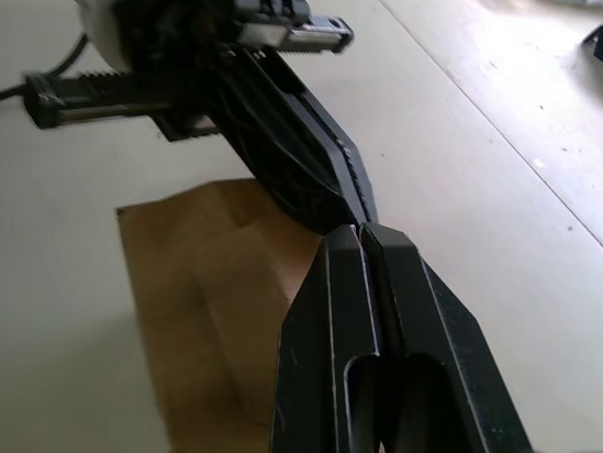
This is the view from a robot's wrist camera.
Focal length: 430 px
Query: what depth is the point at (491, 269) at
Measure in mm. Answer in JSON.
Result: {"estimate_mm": 217}
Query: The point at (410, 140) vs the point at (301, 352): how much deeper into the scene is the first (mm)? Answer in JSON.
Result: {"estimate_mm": 210}
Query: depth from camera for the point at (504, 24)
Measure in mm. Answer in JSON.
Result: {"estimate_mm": 387}
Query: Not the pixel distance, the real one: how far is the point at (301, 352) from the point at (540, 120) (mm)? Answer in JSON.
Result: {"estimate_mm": 318}
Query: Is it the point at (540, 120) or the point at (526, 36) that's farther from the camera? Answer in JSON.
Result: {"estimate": "point at (526, 36)"}
